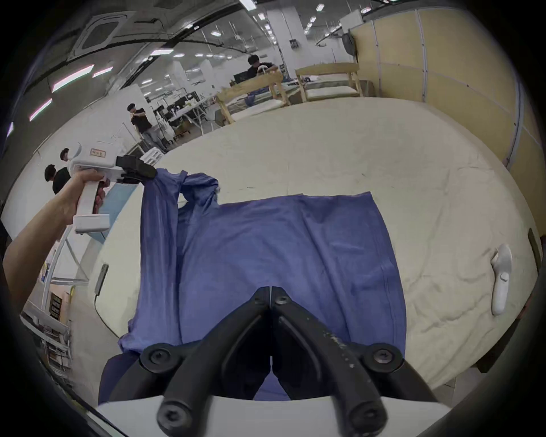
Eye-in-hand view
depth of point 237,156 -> Approx. 538 millimeters.
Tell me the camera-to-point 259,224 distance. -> Approx. 314 millimeters.
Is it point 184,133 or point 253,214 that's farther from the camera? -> Point 184,133.
